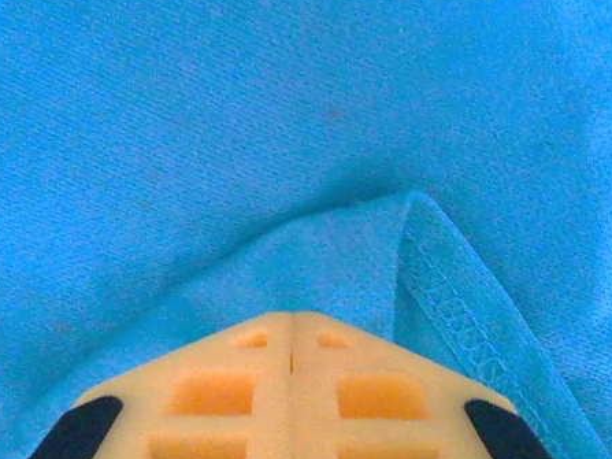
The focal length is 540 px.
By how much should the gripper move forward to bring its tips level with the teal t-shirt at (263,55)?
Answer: 4.0 centimetres.
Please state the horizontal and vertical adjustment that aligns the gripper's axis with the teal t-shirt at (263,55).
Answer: Left by 0.7 centimetres, up by 4.0 centimetres.
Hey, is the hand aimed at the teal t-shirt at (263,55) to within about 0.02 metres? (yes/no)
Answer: No.
